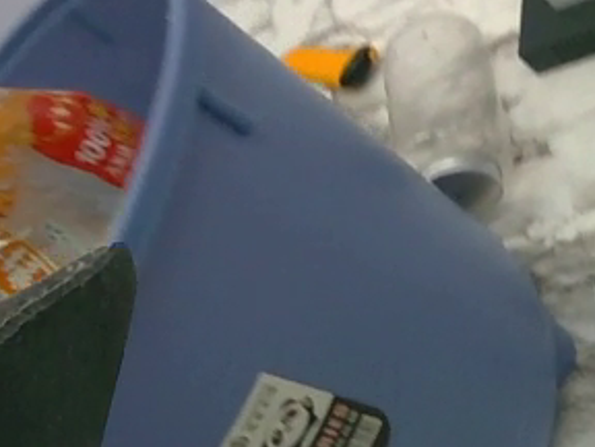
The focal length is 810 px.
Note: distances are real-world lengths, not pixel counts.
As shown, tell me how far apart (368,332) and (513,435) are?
0.382 feet

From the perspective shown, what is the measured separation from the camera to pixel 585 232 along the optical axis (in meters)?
0.435

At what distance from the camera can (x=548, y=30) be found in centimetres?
48.3

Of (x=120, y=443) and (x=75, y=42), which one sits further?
(x=75, y=42)

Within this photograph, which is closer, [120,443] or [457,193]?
[120,443]

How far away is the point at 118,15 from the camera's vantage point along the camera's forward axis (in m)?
0.371

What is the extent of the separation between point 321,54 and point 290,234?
1.473ft

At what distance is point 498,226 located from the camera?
1.586 ft

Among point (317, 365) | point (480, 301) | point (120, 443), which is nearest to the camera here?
point (120, 443)

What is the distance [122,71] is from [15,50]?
0.049 metres

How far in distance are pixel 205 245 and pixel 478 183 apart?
0.855ft

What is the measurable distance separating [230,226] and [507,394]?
0.169 metres

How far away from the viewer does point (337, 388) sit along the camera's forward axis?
0.908 ft

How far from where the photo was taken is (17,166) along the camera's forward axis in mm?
264

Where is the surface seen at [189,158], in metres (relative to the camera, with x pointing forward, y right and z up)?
(0.235, -0.030, 0.019)

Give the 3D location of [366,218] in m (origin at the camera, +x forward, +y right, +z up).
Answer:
(0.290, 0.025, 0.002)

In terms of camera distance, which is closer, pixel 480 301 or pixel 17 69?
pixel 480 301

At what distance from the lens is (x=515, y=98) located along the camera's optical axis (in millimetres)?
518

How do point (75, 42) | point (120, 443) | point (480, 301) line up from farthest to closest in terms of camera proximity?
1. point (75, 42)
2. point (480, 301)
3. point (120, 443)

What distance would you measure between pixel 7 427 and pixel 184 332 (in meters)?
0.123

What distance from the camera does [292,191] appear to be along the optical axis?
263 mm

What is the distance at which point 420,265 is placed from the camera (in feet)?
1.008

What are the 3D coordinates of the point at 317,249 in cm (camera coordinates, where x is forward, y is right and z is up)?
(26.5, 0.7, -0.8)
